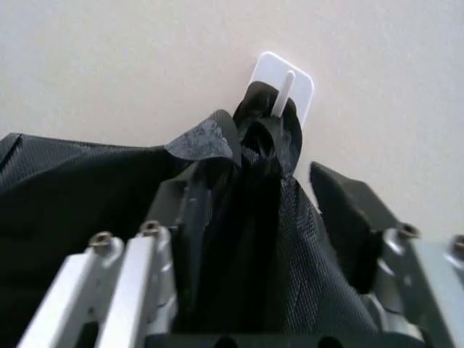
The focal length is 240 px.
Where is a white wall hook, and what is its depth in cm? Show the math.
Position in the image: (274, 68)
Edges: (252, 74), (310, 100)
Apparent size = sqrt((310 - 252)**2 + (100 - 74)**2) = 64 px
Actual size ~ 5.2 cm
Distance from the camera = focal length * actual size / apparent size = 240 * 5.2 / 64 = 19.5 cm
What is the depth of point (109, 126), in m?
0.19
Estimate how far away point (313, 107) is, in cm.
20.1
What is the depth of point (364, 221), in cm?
7.5
